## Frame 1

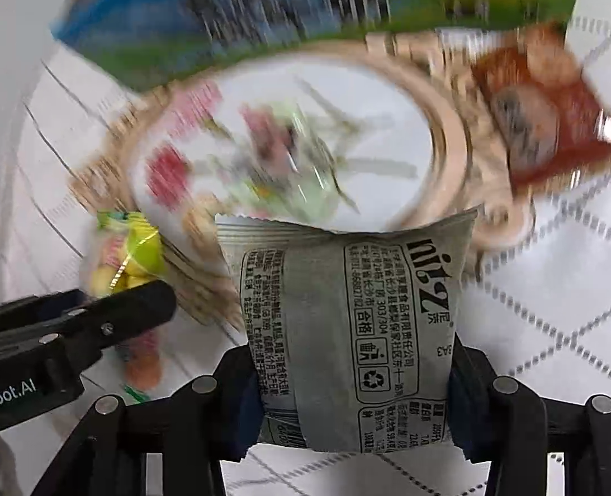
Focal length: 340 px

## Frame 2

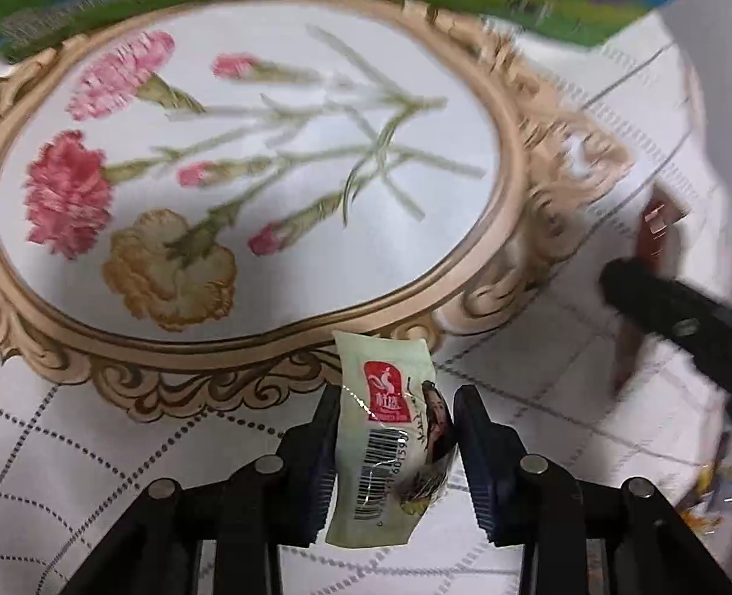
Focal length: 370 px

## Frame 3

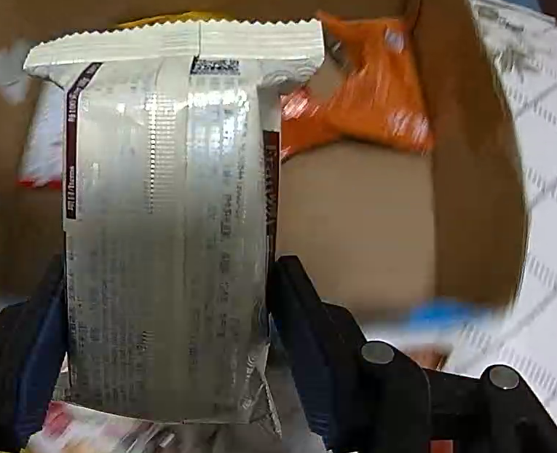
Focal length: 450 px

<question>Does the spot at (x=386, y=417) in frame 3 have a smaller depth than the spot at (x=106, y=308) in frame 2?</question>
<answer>Yep</answer>
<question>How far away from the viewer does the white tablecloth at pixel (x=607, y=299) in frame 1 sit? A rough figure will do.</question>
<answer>12 cm</answer>
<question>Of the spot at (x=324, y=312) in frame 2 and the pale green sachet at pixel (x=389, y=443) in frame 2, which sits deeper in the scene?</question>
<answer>The spot at (x=324, y=312) in frame 2</answer>
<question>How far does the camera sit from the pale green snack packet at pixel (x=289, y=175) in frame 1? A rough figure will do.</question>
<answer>20 cm</answer>
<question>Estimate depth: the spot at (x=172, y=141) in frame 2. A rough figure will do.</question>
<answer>13 cm</answer>
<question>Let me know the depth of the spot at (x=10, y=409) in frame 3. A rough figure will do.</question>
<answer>6 cm</answer>
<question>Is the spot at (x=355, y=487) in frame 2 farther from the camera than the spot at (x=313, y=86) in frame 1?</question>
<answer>Nope</answer>
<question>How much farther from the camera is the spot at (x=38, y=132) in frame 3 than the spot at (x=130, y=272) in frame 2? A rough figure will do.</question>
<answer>20 cm</answer>
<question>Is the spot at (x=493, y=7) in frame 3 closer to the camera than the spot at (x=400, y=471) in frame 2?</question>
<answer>Nope</answer>
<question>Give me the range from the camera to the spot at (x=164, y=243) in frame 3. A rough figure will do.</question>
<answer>10 cm</answer>
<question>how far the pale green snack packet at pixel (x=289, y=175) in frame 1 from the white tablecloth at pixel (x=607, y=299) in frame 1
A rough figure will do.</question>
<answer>19 cm</answer>
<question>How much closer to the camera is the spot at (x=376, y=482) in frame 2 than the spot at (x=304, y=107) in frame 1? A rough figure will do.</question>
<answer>9 cm</answer>
